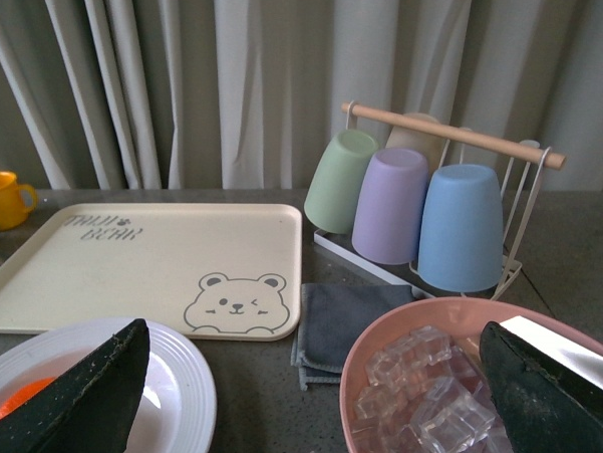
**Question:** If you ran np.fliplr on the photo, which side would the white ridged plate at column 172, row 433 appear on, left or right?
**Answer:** Right.

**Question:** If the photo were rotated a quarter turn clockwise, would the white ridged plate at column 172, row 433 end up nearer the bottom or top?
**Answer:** Top.

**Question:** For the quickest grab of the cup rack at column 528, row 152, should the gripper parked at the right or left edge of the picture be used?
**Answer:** Right.

